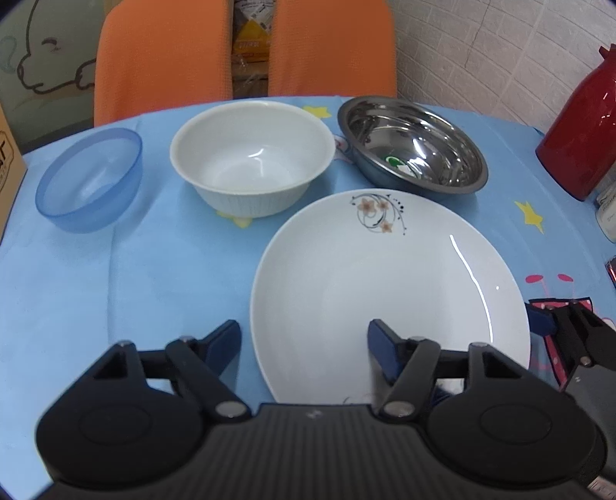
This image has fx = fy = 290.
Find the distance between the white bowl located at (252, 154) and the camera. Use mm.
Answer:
Around 231 millimetres
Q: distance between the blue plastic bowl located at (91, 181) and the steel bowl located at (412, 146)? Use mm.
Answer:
Around 317 millimetres
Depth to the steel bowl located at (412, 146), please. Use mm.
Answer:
Around 263 millimetres
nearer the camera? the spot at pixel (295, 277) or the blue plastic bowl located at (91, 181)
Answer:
The spot at pixel (295, 277)
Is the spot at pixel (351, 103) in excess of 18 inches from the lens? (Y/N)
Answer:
N
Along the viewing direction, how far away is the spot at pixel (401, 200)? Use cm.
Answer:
Around 20.1 centimetres
